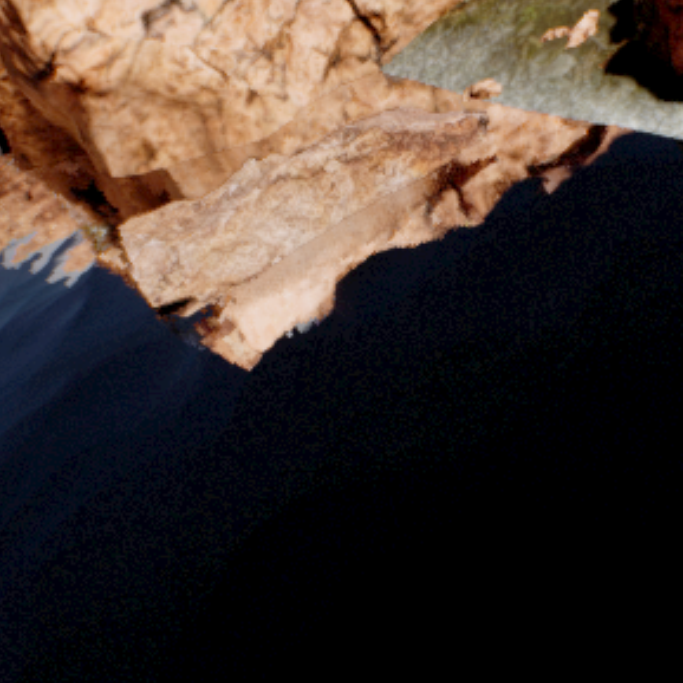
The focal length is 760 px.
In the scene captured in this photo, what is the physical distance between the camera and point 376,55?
116 ft

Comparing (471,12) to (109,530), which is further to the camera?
(471,12)

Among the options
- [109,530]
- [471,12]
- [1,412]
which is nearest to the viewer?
[109,530]

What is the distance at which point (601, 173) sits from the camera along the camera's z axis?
67.9ft

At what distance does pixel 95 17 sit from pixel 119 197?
936 cm

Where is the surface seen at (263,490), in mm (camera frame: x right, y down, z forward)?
(-1556, 3054, 16056)

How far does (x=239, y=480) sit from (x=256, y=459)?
0.61m

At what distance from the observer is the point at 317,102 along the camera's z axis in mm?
34938

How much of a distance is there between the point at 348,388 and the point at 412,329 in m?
2.25

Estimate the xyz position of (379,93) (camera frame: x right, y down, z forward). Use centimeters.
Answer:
(176, -1101, 3285)

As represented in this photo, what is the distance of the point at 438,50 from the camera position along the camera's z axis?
32624 mm

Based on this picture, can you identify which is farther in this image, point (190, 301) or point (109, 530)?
point (190, 301)

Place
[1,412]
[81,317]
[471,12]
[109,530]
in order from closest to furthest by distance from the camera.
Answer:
1. [109,530]
2. [1,412]
3. [81,317]
4. [471,12]

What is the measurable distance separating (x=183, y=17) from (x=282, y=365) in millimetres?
27389

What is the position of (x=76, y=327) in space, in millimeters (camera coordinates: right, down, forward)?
(-8599, -539, 25629)

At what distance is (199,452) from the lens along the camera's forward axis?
17.9 meters

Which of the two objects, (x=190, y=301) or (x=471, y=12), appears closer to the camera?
(x=190, y=301)

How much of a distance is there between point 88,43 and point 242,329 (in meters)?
20.5

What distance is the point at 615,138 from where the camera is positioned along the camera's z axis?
21897 millimetres

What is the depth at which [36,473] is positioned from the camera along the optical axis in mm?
19832

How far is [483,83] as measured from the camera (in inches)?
1113

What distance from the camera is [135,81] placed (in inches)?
1351

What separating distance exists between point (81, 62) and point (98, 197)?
6.06 metres
